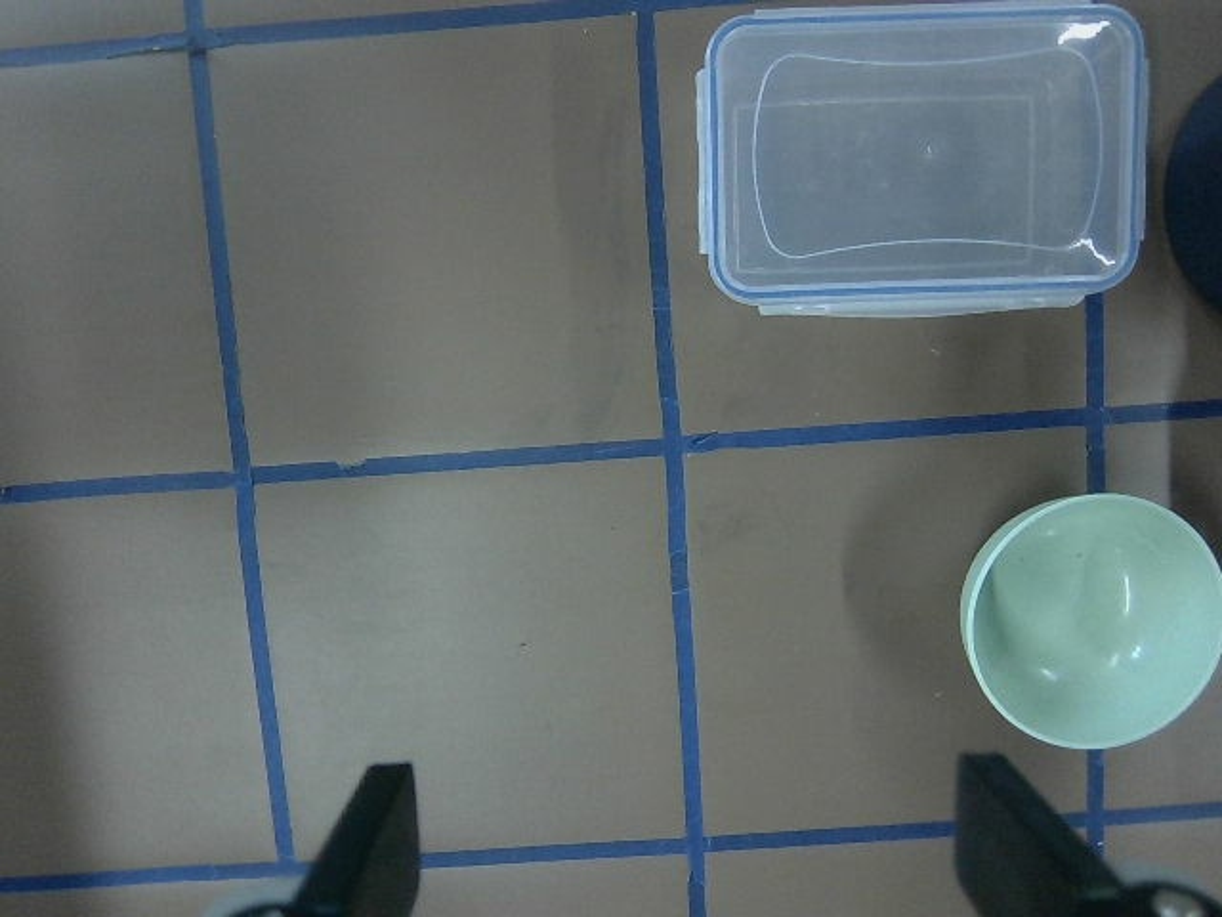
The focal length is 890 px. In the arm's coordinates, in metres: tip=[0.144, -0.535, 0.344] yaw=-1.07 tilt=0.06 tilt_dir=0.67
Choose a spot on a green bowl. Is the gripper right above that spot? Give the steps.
Green bowl: pixel (1093, 593)
Where the gripper would land: (645, 530)
Error right in the picture ≈ 0.254 m
Error up in the picture ≈ -0.041 m
Picture right, in the arm's axes = (cos(yaw), sin(yaw)) = (cos(-1.07), sin(-1.07)) = (0.480, -0.877)
Picture up, in the arm's axes = (-sin(yaw), cos(yaw)) = (0.877, 0.480)
Move = error right · picture right + error up · picture up = 0.254 · (0.480, -0.877) + (-0.041) · (0.877, 0.480) = (0.086, -0.242) m
New position = tip + move = (0.144, -0.535) + (0.086, -0.242) = (0.230, -0.777) m
Distance to move = √(0.086² + (-0.242)²) = 0.257 m
Lined up (within 0.02 m)? 0.257 ≥ 0.02, so no
